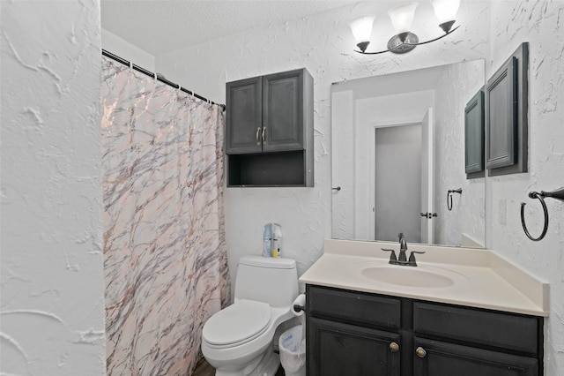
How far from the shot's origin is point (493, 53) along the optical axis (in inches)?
60.4

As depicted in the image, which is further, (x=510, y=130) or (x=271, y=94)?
(x=271, y=94)

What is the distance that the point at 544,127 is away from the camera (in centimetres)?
104

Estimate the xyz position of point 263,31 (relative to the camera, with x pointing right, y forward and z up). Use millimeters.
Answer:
(-143, 2127, 1182)

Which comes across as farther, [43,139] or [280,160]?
[280,160]

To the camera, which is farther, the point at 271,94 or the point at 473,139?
the point at 271,94

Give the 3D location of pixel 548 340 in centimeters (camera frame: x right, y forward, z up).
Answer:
(97, 103, -55)

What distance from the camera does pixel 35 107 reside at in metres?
0.33

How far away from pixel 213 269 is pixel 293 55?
1.66 m

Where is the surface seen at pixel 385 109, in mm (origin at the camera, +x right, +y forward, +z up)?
(657, 1787, 501)

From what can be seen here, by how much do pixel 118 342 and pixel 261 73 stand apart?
193 centimetres

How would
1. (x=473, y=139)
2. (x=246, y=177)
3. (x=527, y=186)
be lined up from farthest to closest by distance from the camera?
(x=246, y=177)
(x=473, y=139)
(x=527, y=186)

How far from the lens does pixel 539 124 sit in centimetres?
107

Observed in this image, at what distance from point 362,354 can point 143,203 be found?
1.35m

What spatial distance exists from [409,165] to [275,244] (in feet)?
3.44

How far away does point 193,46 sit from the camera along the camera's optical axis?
2393 mm

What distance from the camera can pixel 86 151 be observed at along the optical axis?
396 mm

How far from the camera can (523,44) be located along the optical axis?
1.15m

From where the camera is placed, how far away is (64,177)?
1.20 feet

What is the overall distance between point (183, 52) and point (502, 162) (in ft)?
7.97

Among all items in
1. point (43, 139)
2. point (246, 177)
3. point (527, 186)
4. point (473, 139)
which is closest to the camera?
point (43, 139)

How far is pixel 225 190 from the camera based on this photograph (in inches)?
89.5

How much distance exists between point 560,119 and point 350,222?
1157mm
